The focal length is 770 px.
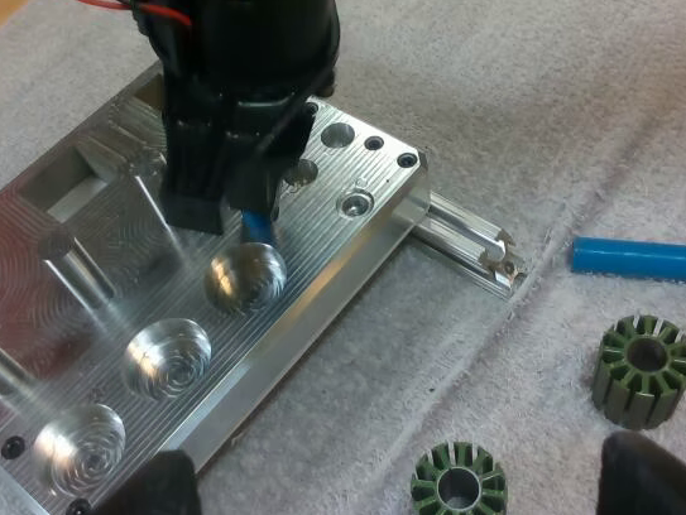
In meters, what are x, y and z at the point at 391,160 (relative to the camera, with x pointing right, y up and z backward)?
(0.025, 0.050, -0.397)

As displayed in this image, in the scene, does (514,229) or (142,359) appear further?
(514,229)

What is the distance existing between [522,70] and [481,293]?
0.563 ft

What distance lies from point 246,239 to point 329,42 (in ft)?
0.43

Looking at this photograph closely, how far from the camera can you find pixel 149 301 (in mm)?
371

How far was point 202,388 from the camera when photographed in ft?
1.12

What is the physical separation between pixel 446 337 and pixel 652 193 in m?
0.15

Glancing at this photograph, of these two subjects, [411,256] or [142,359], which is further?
[411,256]

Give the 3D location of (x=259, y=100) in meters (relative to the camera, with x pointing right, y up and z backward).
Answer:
(-0.029, 0.056, -0.274)

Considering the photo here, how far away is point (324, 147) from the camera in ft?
1.34

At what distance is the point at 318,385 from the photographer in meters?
0.40

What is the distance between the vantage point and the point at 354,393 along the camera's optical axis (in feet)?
1.28

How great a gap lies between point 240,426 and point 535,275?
173 mm

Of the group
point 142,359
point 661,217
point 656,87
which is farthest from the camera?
point 656,87

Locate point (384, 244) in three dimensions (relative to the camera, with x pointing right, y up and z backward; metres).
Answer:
(0.022, 0.007, -0.398)

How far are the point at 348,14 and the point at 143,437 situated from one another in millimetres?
346

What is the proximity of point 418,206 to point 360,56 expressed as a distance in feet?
0.55

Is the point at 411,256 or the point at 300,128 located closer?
the point at 300,128

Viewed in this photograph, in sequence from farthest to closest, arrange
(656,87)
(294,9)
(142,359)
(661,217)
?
(656,87)
(661,217)
(142,359)
(294,9)

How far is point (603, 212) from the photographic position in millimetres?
429

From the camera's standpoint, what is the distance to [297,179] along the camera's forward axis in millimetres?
400

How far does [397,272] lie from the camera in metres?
0.43

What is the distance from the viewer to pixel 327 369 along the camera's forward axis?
0.40 metres
